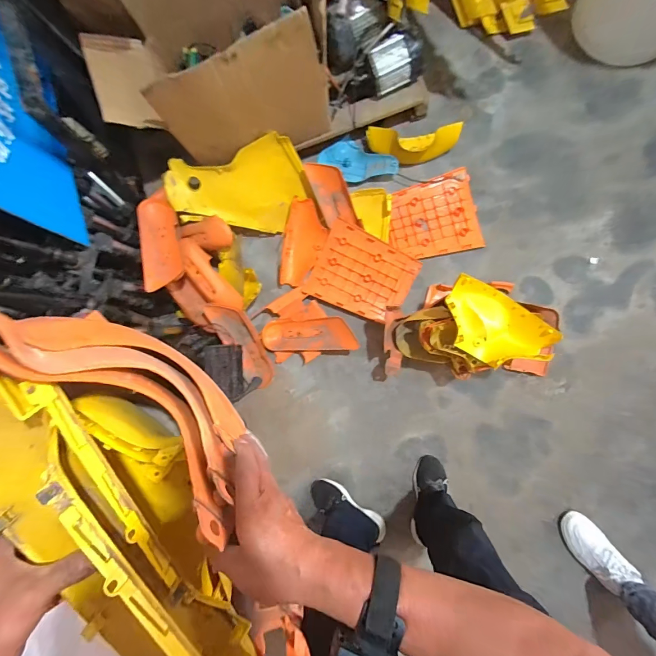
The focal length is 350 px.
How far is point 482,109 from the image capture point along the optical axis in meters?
1.133

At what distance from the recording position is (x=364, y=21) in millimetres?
1019

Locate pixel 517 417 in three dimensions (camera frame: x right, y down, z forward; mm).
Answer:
(602, 284, 1096)

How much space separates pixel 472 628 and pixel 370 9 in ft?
4.509

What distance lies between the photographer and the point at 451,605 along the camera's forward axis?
284 mm

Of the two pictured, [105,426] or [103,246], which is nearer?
[105,426]

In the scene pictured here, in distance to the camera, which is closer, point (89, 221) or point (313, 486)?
point (89, 221)

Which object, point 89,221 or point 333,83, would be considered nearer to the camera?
point 89,221

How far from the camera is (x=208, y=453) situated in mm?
360

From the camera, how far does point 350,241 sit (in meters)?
1.136

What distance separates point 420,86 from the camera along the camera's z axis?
109.3 centimetres

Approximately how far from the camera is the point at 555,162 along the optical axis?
3.542 ft

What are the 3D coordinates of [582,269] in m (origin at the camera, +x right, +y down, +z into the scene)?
(0.803, -0.184, 1.090)

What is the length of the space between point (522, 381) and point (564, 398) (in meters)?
0.135

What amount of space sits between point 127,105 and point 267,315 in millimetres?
692

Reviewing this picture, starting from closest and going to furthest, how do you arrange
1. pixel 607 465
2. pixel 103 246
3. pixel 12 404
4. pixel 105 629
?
1. pixel 12 404
2. pixel 105 629
3. pixel 103 246
4. pixel 607 465

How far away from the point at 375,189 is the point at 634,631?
157.6cm

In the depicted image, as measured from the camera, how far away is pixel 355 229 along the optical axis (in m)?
1.138

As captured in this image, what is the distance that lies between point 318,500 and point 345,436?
0.730 feet

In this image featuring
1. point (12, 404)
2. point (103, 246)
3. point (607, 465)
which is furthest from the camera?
point (607, 465)

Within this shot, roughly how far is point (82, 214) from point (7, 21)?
0.409 meters

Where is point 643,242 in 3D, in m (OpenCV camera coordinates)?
(0.968, -0.263, 1.059)

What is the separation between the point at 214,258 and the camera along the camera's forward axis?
1.091 metres
